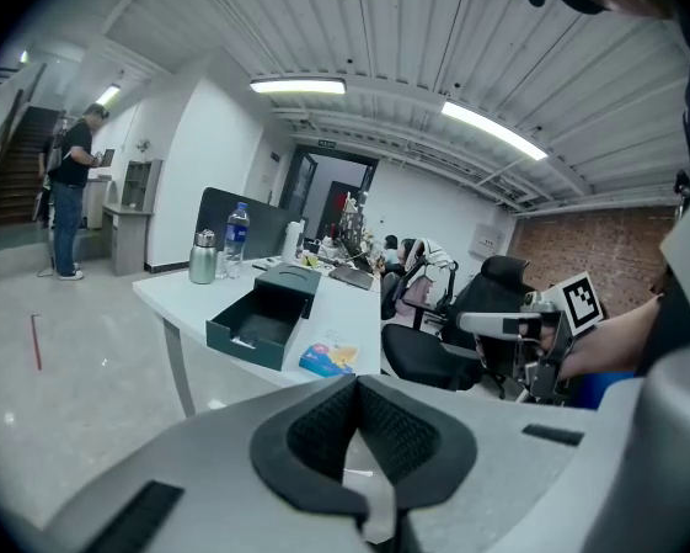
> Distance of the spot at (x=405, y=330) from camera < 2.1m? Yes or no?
yes
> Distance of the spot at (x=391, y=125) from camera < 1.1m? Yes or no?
no
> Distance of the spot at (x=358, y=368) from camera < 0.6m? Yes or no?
yes
